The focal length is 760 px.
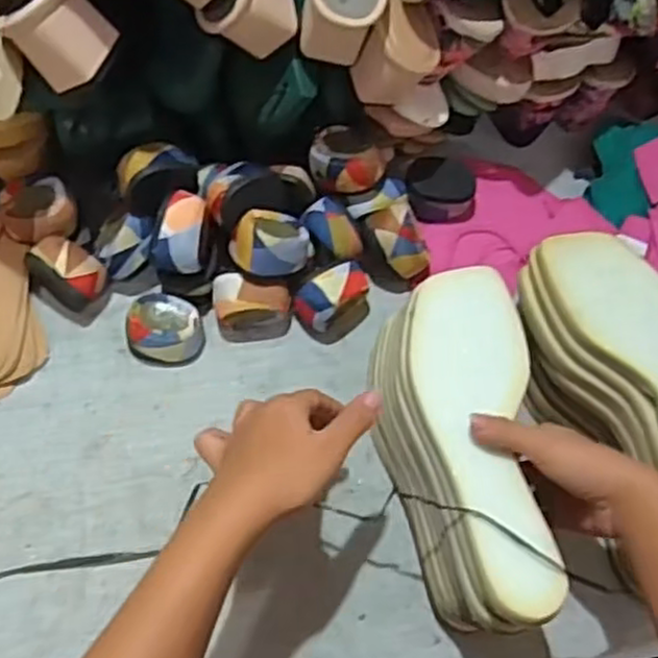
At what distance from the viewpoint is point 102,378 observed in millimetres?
612

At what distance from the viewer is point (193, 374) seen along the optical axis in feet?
2.019

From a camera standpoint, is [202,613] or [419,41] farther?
[419,41]

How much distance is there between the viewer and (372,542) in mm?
566

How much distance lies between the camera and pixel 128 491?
0.567 meters

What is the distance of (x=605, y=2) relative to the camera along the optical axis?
58.1 centimetres

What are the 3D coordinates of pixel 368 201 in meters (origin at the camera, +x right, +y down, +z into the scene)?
(0.033, -0.107, 0.646)

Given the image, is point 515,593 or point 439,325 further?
point 439,325

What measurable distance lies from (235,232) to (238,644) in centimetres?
30.5

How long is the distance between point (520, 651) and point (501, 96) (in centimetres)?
43.7

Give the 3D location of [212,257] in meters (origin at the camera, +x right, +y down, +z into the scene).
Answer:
(-0.097, -0.059, 0.630)

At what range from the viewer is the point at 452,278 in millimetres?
513

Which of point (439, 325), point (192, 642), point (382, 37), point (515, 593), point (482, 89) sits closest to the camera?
point (192, 642)

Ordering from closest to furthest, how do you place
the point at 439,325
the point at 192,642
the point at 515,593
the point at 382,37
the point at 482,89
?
the point at 192,642 < the point at 515,593 < the point at 439,325 < the point at 382,37 < the point at 482,89

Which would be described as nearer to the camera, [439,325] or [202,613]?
[202,613]

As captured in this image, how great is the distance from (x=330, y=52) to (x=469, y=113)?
164 mm

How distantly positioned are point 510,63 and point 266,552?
444 millimetres

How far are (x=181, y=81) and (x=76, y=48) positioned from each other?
0.346 feet

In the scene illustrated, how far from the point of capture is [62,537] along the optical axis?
1.803 feet

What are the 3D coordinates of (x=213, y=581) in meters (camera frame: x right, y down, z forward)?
(-0.058, 0.126, 0.376)

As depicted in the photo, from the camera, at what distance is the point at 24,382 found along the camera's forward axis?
1.984ft

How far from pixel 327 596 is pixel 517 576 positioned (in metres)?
0.163

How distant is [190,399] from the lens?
60.5 centimetres
